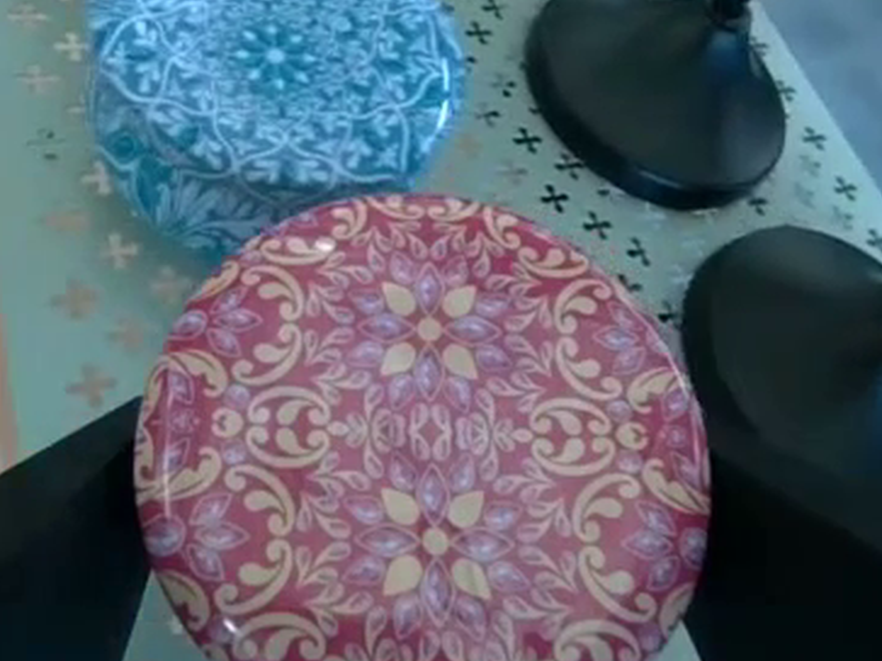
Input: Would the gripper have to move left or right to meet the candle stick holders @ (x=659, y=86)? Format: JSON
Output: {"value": "right"}
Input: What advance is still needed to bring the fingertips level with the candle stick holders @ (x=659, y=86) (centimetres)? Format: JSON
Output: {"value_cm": 9.2}
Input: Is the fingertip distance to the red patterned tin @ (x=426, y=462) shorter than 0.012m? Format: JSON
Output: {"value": false}
